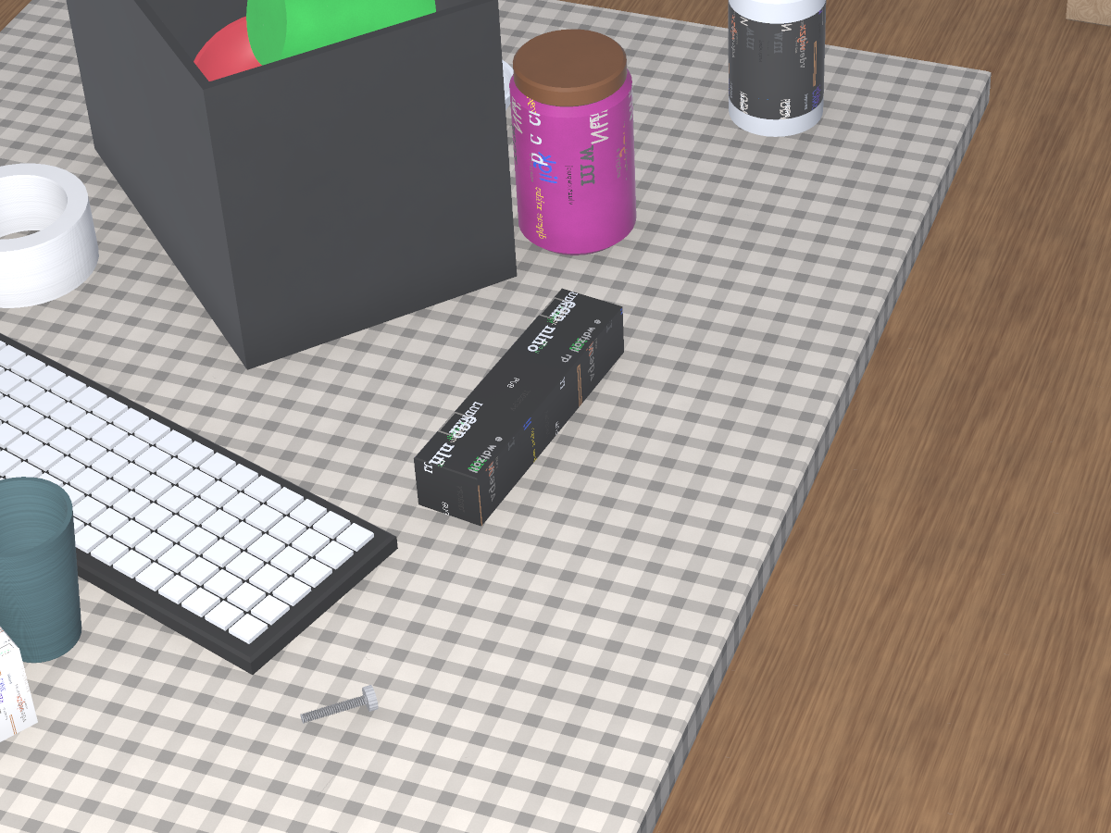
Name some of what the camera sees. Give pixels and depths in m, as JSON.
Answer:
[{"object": "cup", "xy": [39, 570], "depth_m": 1.464}, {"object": "keyboard", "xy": [181, 515], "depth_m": 1.588}]

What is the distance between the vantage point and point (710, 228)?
1.813 m

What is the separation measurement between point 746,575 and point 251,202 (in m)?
0.394

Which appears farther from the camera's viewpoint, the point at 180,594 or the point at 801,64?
the point at 801,64

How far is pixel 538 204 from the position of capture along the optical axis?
5.811 ft

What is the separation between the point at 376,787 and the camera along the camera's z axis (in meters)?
1.432

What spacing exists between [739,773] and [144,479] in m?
1.028

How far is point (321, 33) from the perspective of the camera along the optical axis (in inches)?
64.72

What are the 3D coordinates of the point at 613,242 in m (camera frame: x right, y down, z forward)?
(0.040, -0.120, 1.791)

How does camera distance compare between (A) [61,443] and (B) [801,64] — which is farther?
(B) [801,64]

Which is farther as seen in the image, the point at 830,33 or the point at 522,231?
the point at 830,33

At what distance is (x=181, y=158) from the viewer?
5.523 feet

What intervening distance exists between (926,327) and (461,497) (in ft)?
4.964

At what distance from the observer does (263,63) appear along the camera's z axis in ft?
5.467

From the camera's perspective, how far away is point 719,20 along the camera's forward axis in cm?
353.2

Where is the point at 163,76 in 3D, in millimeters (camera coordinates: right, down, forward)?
(-250, -217, 1654)

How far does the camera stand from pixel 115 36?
1.739 m

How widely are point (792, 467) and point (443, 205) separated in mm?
297
